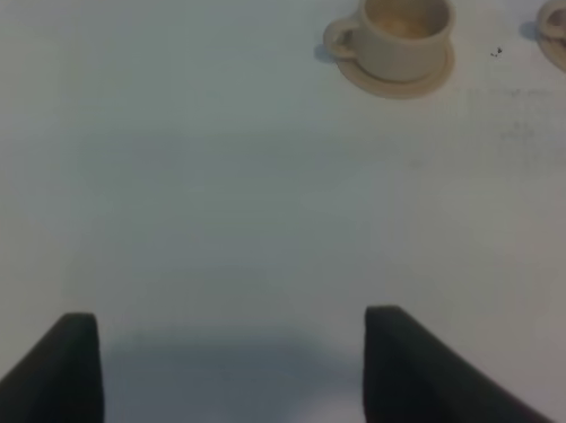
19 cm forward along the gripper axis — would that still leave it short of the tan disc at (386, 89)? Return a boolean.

True

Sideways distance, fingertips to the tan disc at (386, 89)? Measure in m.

My estimate is 0.099 m right.

